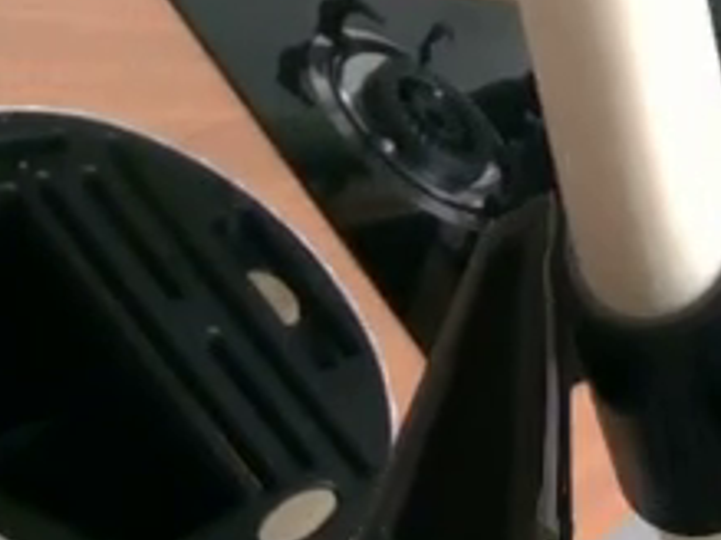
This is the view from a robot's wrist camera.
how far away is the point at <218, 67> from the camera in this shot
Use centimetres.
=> That's 76.5 centimetres.
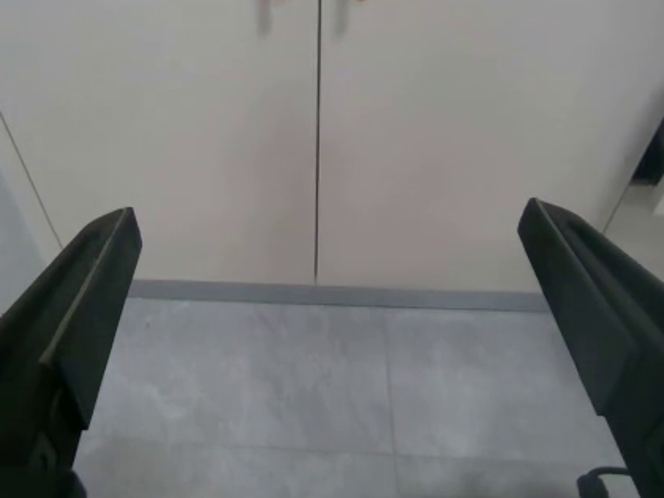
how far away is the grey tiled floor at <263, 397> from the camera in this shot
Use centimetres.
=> That's 87.3 centimetres.
